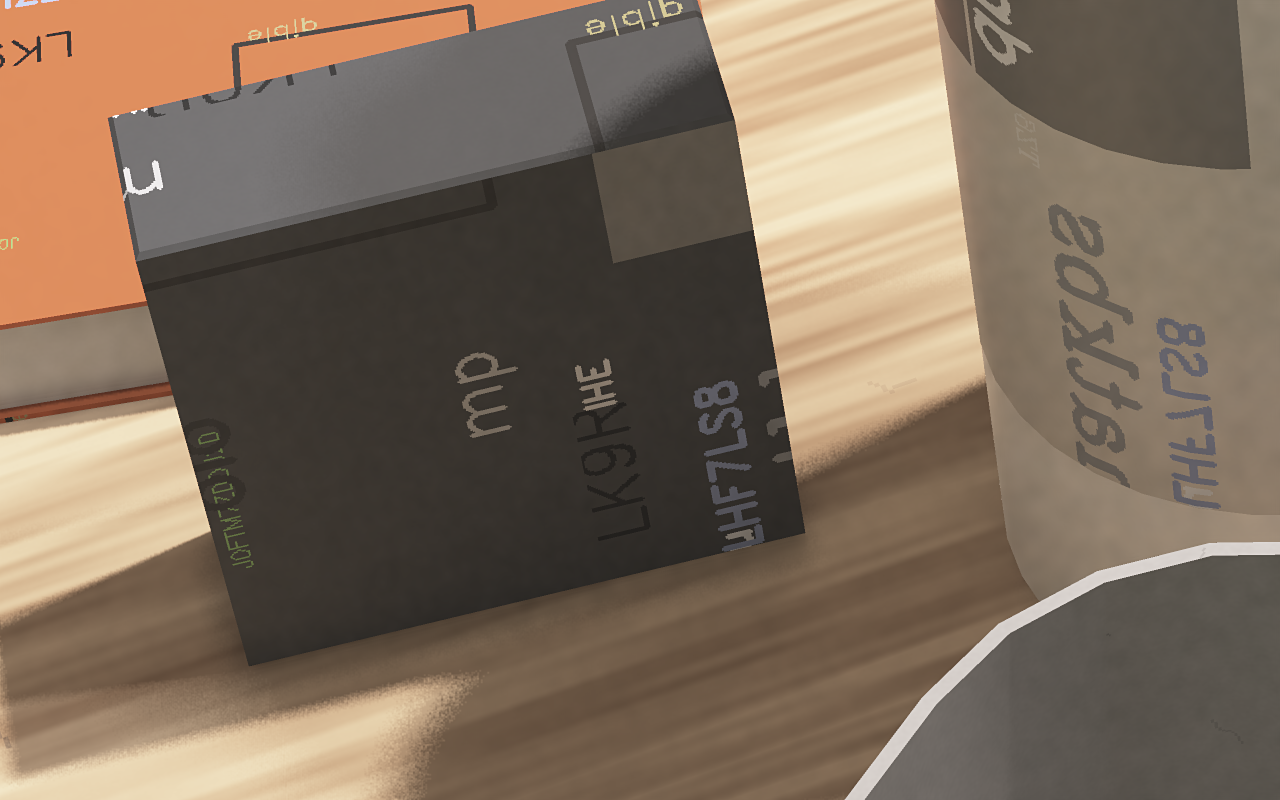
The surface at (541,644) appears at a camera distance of 81.5 cm.
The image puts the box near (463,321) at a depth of 78.0 cm.
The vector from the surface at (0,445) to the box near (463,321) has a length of 10.7 cm.
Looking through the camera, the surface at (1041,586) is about 80.3 cm away.
